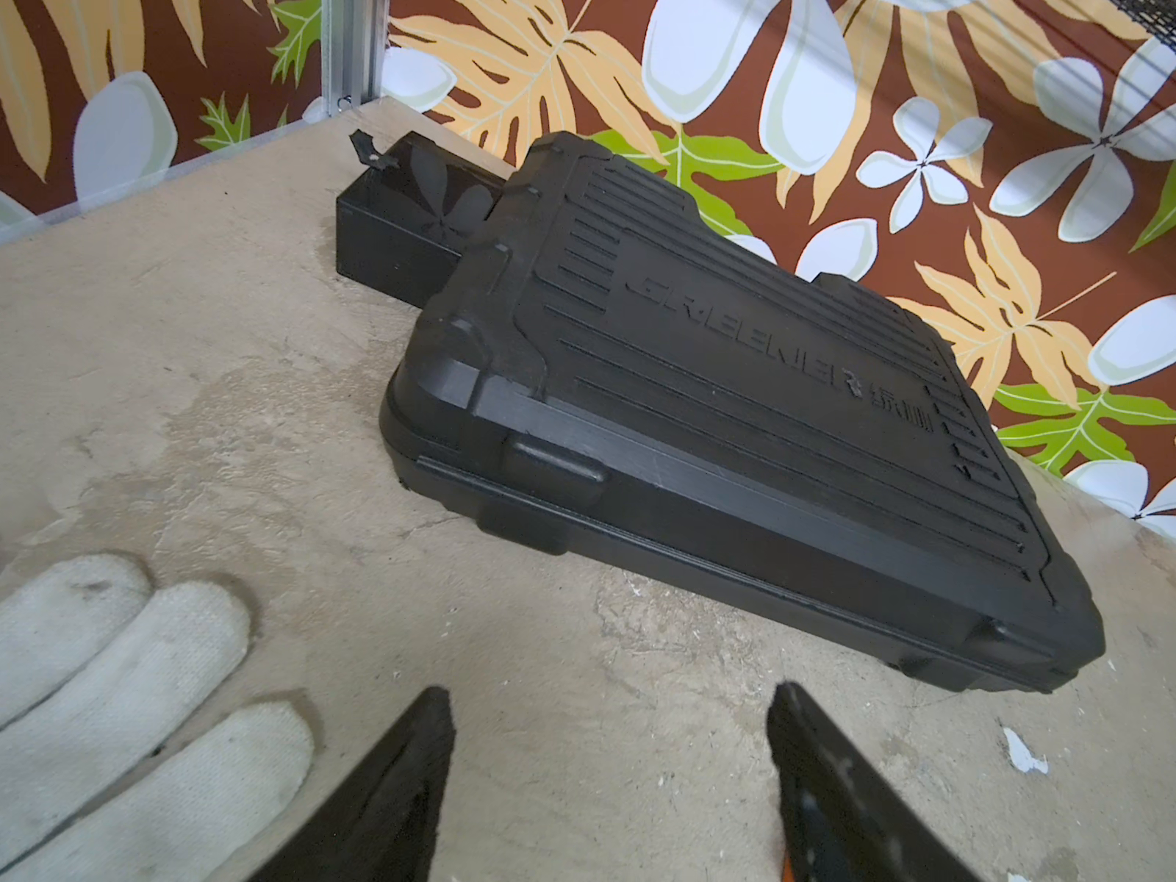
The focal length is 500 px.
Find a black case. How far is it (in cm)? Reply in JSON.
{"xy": [669, 411], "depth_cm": 20.9}
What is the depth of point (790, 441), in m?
0.234
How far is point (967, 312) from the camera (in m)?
0.502
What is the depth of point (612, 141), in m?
0.470
